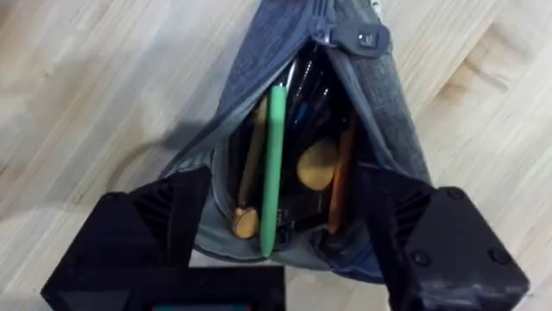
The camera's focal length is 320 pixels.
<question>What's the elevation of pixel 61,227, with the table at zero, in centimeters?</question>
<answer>0.0 cm</answer>
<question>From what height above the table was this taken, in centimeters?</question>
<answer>25.6 cm</answer>
